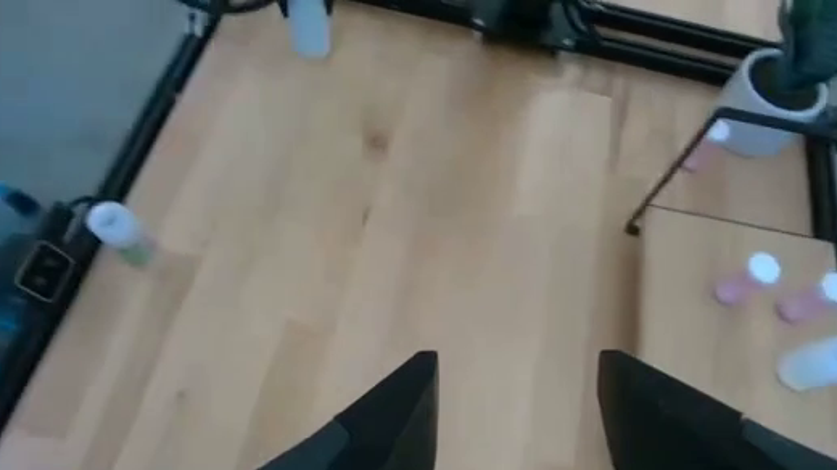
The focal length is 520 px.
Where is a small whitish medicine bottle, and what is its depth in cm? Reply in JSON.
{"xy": [113, 222], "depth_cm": 44.0}
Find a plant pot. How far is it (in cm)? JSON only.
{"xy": [757, 142], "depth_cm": 58.4}
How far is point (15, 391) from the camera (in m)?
0.435
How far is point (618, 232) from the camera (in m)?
0.553
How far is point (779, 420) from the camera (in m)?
0.441
